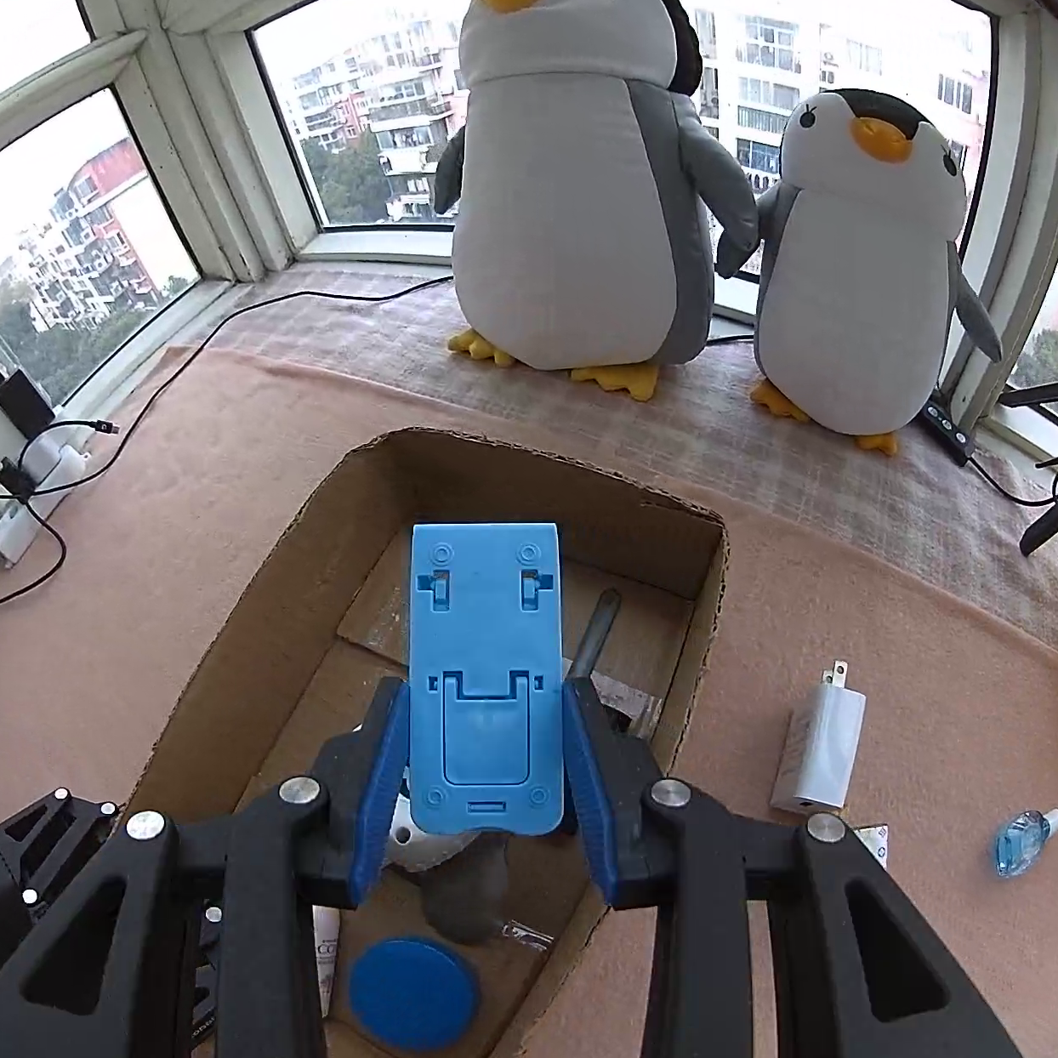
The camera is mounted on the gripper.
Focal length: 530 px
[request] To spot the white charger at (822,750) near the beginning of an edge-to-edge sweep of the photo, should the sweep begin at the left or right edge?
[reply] right
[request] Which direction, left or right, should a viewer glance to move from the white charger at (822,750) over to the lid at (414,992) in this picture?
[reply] left
